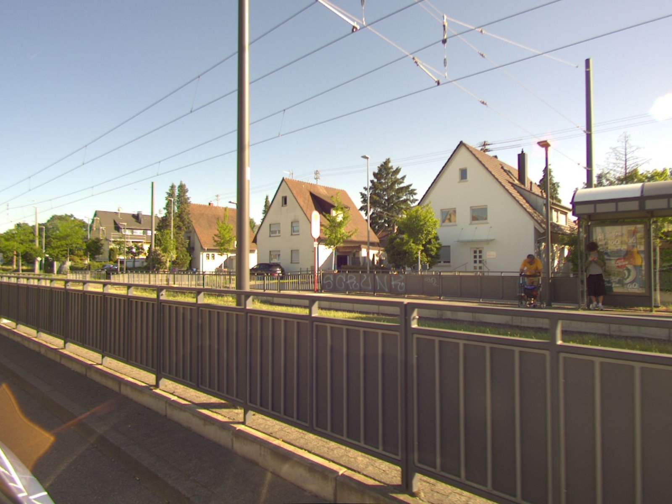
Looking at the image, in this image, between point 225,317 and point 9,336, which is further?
point 225,317

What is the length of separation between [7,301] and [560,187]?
2152 inches

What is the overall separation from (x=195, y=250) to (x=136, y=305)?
128 feet

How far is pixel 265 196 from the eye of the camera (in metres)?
78.1

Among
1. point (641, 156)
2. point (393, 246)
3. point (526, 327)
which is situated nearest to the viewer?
point (526, 327)

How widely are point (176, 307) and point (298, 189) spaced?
28850 millimetres

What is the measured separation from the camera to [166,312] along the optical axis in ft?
40.8

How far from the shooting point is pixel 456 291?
14.1 m

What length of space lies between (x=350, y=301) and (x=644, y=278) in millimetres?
7979

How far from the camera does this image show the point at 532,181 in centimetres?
3789

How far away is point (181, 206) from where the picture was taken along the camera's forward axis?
51.8m

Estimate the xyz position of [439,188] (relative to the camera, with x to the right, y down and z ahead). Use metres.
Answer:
(7.51, -4.47, 30.42)

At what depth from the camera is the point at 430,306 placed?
38.2 feet

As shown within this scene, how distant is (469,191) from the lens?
28.9 m

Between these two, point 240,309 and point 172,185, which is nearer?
point 240,309

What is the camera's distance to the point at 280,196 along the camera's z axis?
4198 cm

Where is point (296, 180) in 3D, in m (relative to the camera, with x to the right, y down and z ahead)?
(-4.08, -7.07, 42.89)

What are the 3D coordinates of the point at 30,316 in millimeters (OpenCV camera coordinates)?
(-5241, 1082, 7198)

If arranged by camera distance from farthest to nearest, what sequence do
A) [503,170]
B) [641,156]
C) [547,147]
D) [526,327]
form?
[503,170] → [641,156] → [547,147] → [526,327]

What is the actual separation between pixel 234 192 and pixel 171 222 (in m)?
46.2

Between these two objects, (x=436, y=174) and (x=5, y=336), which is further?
(x=436, y=174)

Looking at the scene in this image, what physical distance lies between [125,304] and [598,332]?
14.4 metres

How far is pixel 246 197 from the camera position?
3.49m
